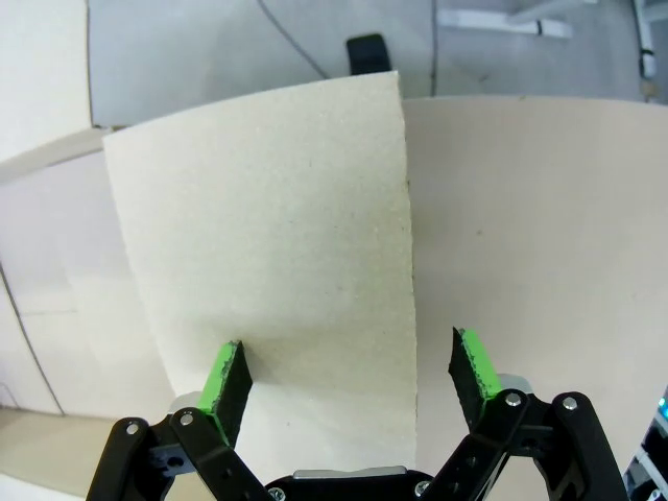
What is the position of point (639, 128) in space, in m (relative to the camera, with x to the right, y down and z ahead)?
(0.257, -0.110, 0.231)

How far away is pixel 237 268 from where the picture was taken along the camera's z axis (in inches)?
5.23

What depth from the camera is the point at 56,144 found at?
0.14m

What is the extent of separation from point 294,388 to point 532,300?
22.4cm

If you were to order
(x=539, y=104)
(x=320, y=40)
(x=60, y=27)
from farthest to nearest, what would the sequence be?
1. (x=320, y=40)
2. (x=539, y=104)
3. (x=60, y=27)

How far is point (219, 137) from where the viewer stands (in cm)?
11.8

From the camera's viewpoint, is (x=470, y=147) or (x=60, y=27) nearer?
(x=60, y=27)

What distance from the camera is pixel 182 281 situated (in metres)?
0.14

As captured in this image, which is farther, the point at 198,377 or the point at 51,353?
the point at 51,353

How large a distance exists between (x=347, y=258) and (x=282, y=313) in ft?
0.11

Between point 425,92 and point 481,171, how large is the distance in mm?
918

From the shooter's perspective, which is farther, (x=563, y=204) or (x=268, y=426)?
(x=563, y=204)

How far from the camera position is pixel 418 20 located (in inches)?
37.45

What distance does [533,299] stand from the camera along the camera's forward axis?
11.08 inches

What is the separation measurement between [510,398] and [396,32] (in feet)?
3.70

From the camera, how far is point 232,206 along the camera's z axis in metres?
0.12

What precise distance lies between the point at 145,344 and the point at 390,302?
9.23 inches

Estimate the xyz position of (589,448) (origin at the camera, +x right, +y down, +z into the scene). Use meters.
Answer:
(0.063, 0.046, 0.070)

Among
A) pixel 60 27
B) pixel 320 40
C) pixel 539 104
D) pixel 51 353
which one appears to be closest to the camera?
pixel 60 27

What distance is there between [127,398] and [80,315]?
0.09m

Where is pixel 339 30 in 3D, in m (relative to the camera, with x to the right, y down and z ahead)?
(0.016, -0.659, 0.958)

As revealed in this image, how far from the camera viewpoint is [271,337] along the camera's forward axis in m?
0.14

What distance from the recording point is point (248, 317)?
0.456 feet
